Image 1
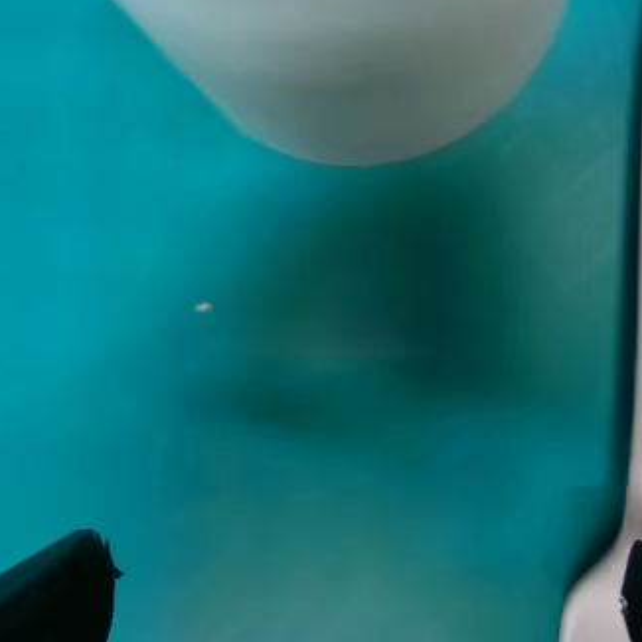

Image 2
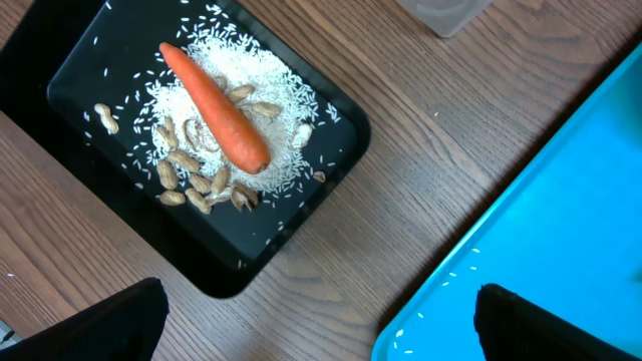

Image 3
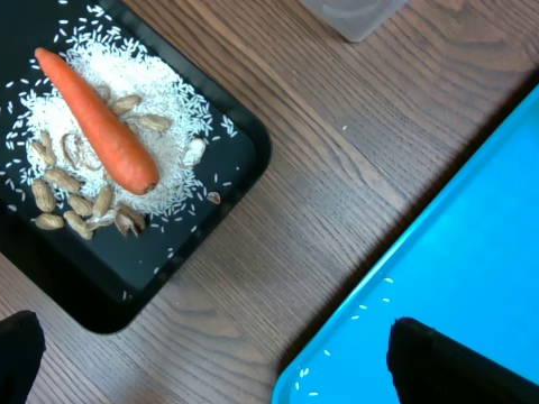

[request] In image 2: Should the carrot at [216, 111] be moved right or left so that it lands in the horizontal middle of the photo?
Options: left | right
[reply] right
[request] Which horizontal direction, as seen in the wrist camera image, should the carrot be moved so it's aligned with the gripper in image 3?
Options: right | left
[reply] right
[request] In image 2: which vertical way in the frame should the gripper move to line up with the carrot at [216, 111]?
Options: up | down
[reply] up
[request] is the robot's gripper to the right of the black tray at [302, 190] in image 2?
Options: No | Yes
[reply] Yes
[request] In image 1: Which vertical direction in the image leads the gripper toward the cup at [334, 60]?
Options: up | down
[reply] up
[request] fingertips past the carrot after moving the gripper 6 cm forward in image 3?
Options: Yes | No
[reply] No
